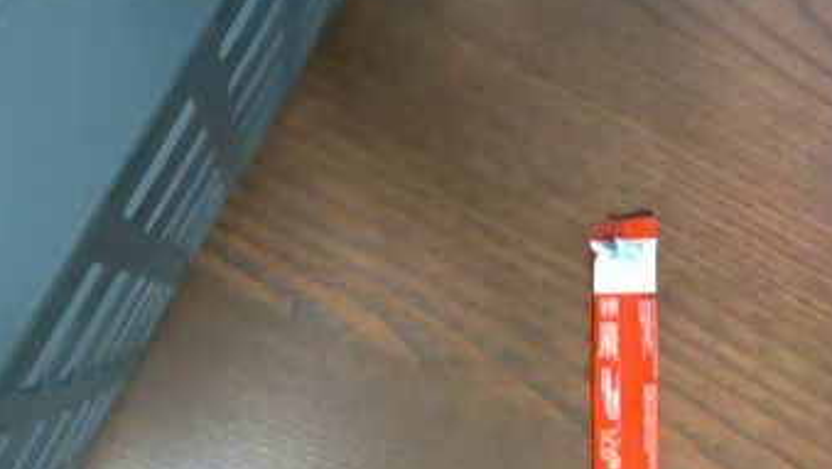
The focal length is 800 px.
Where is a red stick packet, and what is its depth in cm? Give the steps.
Position in the image: (624, 239)
Endpoints: (593, 394), (657, 393)
Apparent span = sqrt((657 - 593)^2 + (394 - 393)^2) = 64 px
Physical span ≈ 2.8 cm
Depth = focal length * physical span / apparent span = 800 * 2.8 / 64 = 35.0 cm
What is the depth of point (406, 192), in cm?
35.0
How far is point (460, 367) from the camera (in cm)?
35.0
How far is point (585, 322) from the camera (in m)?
0.36
